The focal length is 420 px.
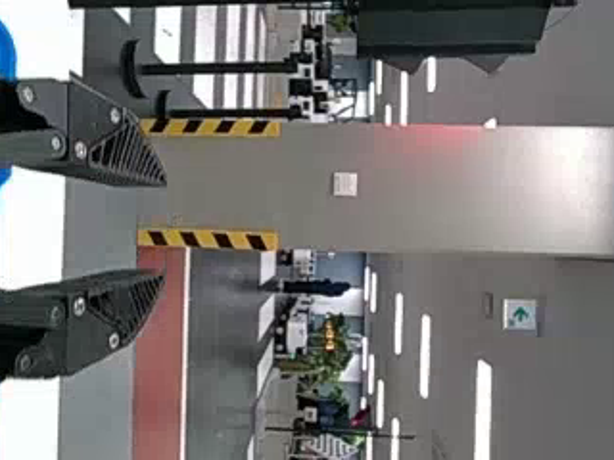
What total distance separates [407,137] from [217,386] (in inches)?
131.58

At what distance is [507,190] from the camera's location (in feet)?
7.23

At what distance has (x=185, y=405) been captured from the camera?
3299 mm

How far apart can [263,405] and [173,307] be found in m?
4.74

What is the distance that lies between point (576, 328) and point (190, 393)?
290.0cm

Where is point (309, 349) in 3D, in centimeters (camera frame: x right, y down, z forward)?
(5.7, 271.8, 941.0)

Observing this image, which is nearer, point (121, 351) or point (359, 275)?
point (121, 351)

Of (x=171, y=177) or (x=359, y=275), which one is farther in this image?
(x=359, y=275)

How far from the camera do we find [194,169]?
2.30 meters

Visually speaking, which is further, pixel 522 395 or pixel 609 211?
pixel 522 395

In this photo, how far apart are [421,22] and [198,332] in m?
3.01

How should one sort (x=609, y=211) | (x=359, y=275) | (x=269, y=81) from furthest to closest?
1. (x=359, y=275)
2. (x=269, y=81)
3. (x=609, y=211)

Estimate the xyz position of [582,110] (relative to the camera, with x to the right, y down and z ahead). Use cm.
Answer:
(176.4, -77.1, 267.7)

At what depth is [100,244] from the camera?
194.7 centimetres

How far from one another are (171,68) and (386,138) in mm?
1251

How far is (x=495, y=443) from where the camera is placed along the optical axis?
3.81 metres

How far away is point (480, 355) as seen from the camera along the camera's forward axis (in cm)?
427.2

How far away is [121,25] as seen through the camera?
2103mm

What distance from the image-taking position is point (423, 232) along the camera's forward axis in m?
2.22

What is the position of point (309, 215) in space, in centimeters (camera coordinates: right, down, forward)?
(1.4, -7.8, 225.9)

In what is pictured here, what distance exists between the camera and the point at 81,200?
178.9 centimetres

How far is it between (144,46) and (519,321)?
3.13m

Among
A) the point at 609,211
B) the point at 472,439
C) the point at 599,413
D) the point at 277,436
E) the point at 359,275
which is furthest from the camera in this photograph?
the point at 359,275
